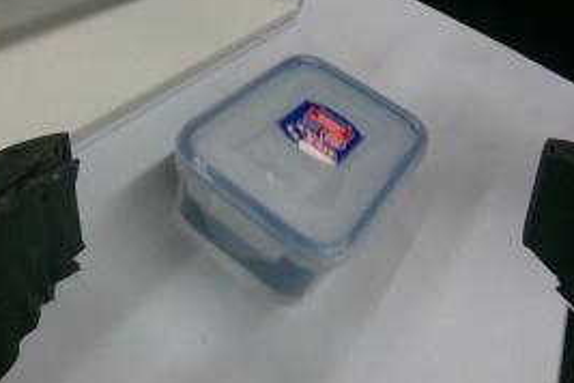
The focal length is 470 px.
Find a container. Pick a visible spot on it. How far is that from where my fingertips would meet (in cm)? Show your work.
Where the fingertips would meet: at (297, 169), depth ≈ 11.4 cm
Container: at (302, 164), depth ≈ 21.0 cm
Ahead = object depth - fingertip depth = 21.0 - 11.4 = 9.6 cm
Right of the fingertips ≈ 1.0 cm
Down from the fingertips ≈ 0.4 cm
Straight-line distance = sqrt(ahead^2 + right^2 + down^2) = sqrt(9.6^2 + 1.0^2 + 0.4^2) = 9.7 cm
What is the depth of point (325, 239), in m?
0.186
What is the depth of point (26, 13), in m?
0.299
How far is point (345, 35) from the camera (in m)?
0.415
